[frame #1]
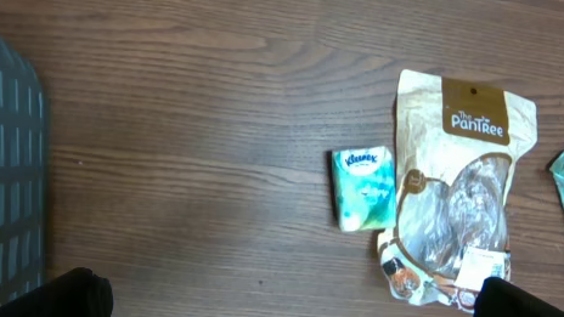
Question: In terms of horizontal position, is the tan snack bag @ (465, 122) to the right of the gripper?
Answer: Yep.

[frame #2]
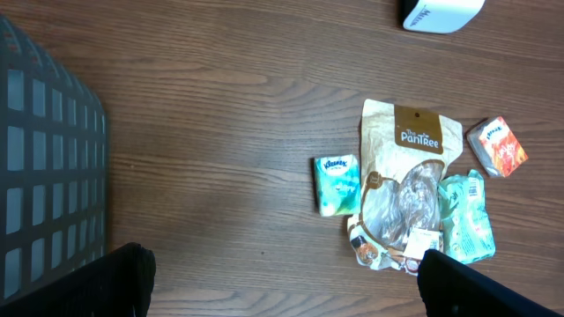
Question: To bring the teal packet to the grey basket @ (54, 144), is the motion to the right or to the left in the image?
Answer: left

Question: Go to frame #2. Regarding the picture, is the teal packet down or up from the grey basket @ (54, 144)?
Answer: down

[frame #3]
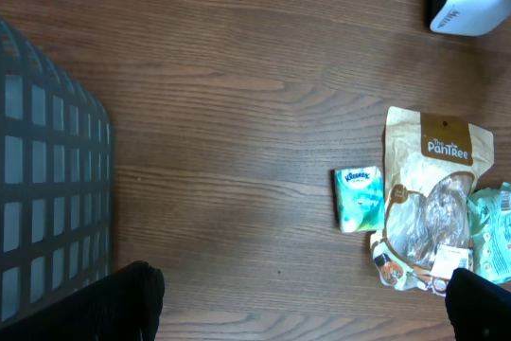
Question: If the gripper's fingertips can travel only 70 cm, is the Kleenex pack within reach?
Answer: Yep.

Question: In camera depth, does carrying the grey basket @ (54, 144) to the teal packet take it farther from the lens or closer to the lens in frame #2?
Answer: farther

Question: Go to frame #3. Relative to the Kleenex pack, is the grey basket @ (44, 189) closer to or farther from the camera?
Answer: closer

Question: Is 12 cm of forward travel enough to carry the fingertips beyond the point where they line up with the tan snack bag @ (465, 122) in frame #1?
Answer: Nope.

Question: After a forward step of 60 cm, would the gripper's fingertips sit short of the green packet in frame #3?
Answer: Nope.

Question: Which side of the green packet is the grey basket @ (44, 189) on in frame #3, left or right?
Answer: left

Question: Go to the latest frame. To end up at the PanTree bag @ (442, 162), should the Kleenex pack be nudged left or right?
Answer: right

